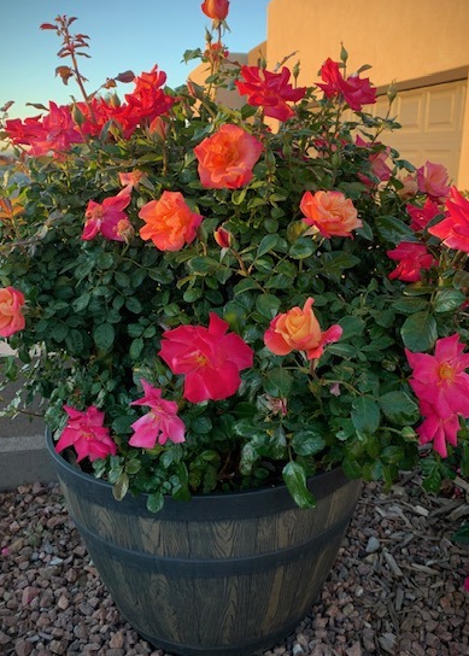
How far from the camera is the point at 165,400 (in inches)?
46.7

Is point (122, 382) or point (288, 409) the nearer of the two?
point (288, 409)

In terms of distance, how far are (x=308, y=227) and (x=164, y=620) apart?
0.98 m

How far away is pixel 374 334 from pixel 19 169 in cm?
95

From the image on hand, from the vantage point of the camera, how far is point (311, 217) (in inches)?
46.2

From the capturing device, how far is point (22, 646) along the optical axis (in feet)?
5.60

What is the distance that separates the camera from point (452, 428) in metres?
1.20

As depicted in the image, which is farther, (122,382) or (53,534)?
(53,534)

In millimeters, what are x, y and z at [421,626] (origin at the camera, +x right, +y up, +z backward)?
(504, -805, -1795)

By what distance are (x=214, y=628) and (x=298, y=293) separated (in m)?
0.84

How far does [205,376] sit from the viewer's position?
43.5 inches

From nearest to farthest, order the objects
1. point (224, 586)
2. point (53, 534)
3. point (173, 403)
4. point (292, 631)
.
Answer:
point (173, 403) → point (224, 586) → point (292, 631) → point (53, 534)

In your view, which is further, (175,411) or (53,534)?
(53,534)

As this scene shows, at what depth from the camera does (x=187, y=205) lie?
3.94 feet

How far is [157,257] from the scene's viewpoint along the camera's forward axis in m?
1.37

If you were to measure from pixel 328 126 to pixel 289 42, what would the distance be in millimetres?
7937

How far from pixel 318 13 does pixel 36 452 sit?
689 centimetres

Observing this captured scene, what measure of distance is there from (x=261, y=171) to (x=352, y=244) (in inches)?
11.3

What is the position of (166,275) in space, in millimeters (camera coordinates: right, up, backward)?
(-135, 105, -1302)

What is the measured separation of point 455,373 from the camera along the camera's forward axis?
117 centimetres

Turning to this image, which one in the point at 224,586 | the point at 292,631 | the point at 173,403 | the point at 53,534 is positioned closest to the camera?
the point at 173,403

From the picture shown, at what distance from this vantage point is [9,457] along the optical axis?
239 centimetres

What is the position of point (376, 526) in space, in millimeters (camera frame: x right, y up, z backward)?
(478, -666, -2222)
